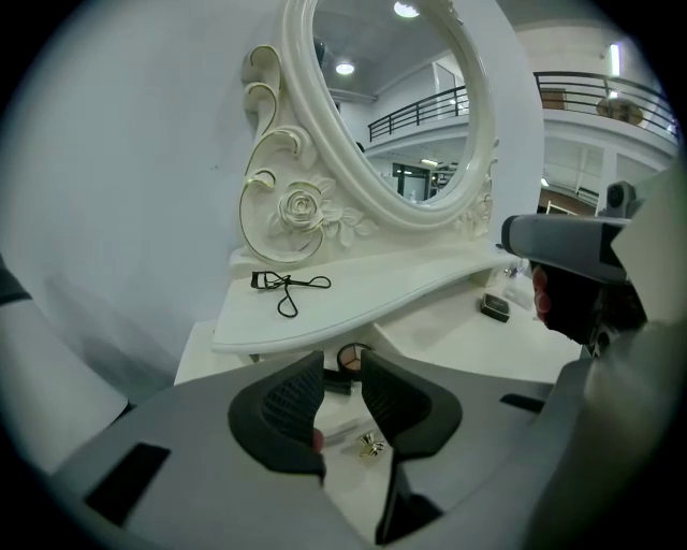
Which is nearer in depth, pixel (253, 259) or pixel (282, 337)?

Pixel (282, 337).

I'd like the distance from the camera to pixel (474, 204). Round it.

14 inches.

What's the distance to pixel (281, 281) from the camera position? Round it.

8 inches.

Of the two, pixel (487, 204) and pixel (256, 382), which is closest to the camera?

Pixel (256, 382).

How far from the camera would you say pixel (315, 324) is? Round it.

6 inches.

